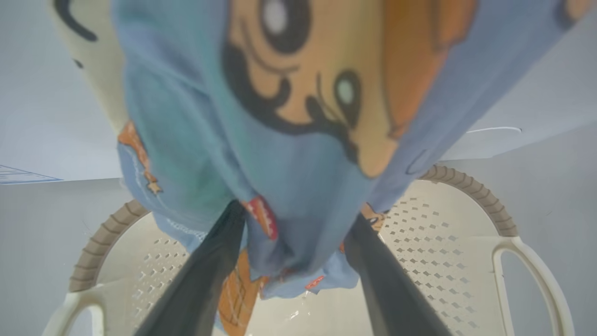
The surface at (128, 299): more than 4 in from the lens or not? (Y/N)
Y
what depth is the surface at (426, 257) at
8.8 in
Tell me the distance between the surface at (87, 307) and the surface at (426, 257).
10.6 in
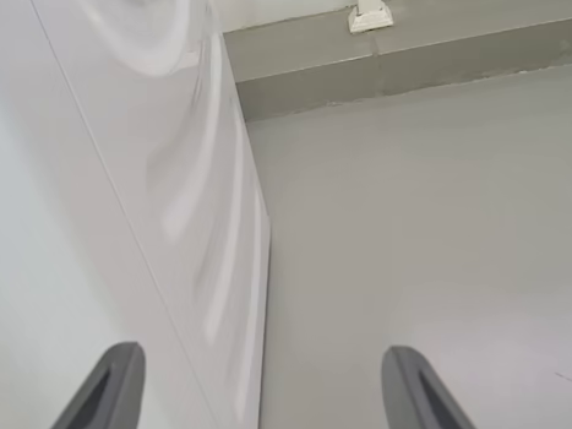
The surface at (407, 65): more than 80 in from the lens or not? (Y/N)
N
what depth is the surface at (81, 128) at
10.2 in
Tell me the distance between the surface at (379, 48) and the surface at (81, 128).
31.0 in
